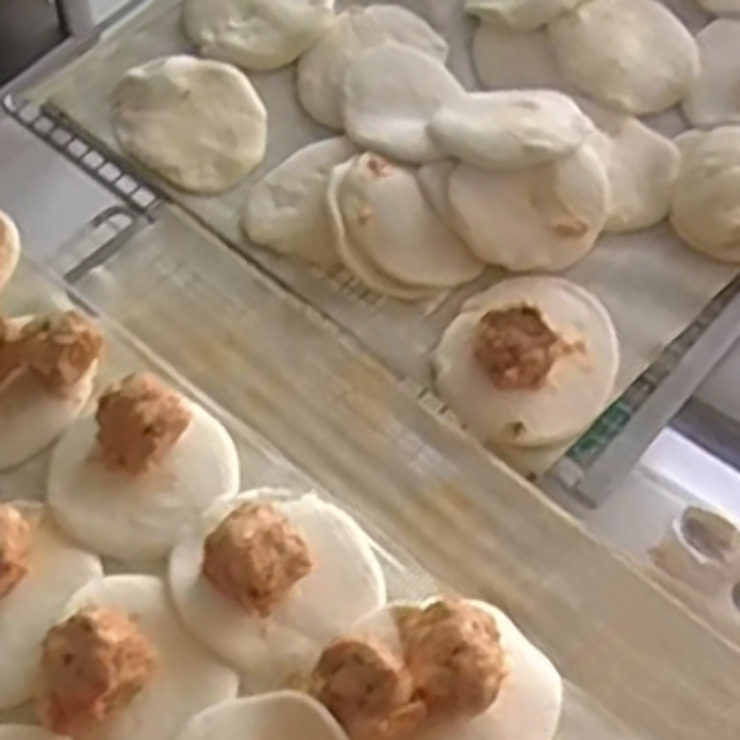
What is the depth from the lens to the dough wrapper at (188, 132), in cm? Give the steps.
Edge pixels: (111, 124), (267, 124)
Real size across the view: about 9.2 cm
Apparent size = 267 - 111 = 156 px
Focal length: about 1170 px
Depth = focal length * real size / apparent size = 1170 * 9.2 / 156 = 69.0 cm
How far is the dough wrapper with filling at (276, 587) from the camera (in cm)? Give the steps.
Edge pixels: (198, 640), (346, 513)
Real size across the view: about 8.2 cm
Apparent size = sqrt((346 - 198)^2 + (640 - 513)^2) = 195 px
Depth = focal length * real size / apparent size = 1170 * 8.2 / 195 = 49.2 cm
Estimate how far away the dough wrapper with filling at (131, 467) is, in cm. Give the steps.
Edge pixels: (72, 538), (203, 408)
Real size across the view: about 8.4 cm
Apparent size = sqrt((203 - 72)^2 + (538 - 408)^2) = 185 px
Depth = focal length * real size / apparent size = 1170 * 8.4 / 185 = 53.1 cm
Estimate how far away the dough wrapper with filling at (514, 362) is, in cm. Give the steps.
Edge pixels: (432, 361), (619, 361)
Real size across the view: about 9.7 cm
Apparent size = 619 - 432 = 187 px
Depth = focal length * real size / apparent size = 1170 * 9.7 / 187 = 60.7 cm
